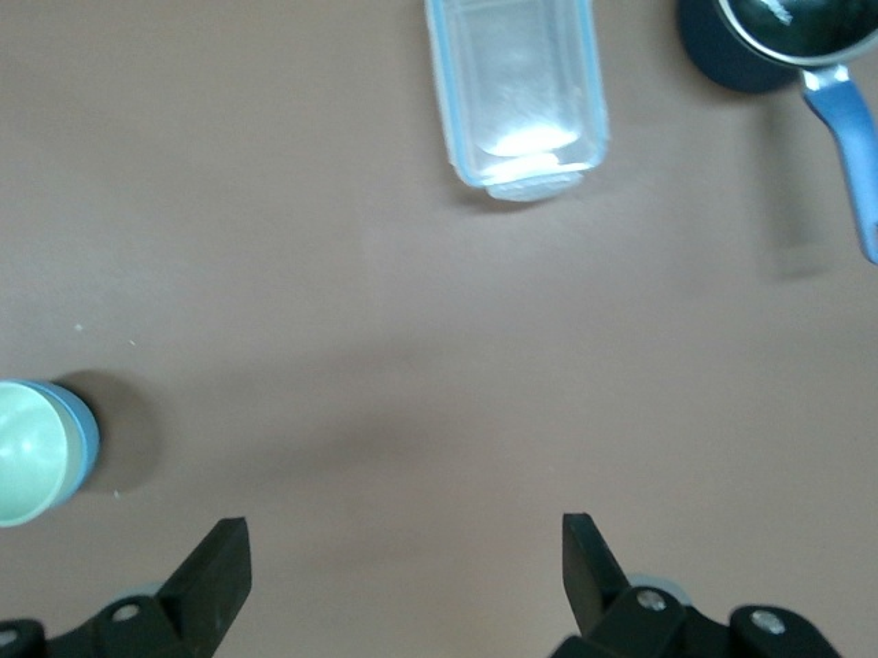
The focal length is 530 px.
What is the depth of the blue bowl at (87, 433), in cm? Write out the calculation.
Physical size ≈ 11.8 cm
Opposite edges: (50, 383), (50, 507)
Apparent size = 507 − 383 = 124 px
Distance = focal length × physical size / apparent size = 530 × 11.8 / 124 = 50.4 cm
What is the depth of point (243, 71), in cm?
52.1
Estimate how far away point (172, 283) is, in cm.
54.8
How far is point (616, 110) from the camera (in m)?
0.520
